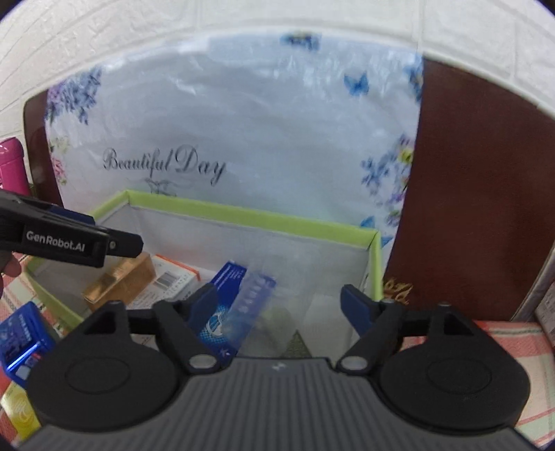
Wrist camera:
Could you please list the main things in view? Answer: Green-rimmed bin with items, floral wrap, brown panel, black gripper parts, blue pack
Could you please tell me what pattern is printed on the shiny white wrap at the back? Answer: Blue flowers
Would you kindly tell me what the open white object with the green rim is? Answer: It is an open bin holding several small items.
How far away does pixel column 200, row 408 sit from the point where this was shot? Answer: 40 millimeters
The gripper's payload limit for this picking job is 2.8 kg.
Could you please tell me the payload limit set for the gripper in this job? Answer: The gripper's payload limit for this job is 2.8 kg.
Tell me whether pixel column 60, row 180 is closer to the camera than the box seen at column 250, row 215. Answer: Nope
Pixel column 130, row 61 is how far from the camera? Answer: 194 millimeters
